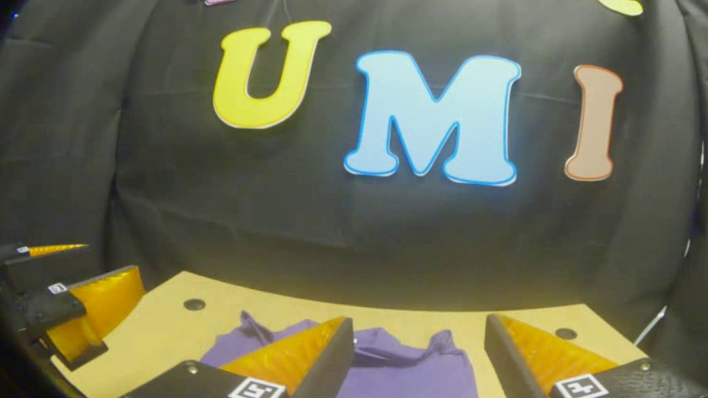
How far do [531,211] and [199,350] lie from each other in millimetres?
746

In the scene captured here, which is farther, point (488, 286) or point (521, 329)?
point (488, 286)

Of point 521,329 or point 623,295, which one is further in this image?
point 623,295

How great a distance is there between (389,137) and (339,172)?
135 mm

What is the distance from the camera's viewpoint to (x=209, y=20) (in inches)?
26.65

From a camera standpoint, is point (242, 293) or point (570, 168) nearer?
point (570, 168)

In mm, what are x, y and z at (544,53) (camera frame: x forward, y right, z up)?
(498, 407, 374)

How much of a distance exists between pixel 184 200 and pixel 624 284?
1.22 m

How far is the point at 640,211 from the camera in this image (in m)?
0.49

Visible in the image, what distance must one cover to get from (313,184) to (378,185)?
147 mm

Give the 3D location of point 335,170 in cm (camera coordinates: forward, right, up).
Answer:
(64.5, -4.0, 6.9)

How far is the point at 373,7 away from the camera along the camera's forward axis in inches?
23.11

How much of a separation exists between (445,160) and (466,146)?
51 mm

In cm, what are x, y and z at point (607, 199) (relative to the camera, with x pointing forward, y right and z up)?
(51.8, 57.9, -1.0)

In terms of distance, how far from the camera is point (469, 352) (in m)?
0.47

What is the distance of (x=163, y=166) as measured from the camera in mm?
754

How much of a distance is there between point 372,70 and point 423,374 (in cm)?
66.7

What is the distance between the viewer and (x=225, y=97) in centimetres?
68.1

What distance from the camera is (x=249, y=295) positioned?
0.68 m

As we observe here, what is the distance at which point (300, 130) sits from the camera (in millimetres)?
654

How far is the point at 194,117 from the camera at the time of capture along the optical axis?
70.8cm
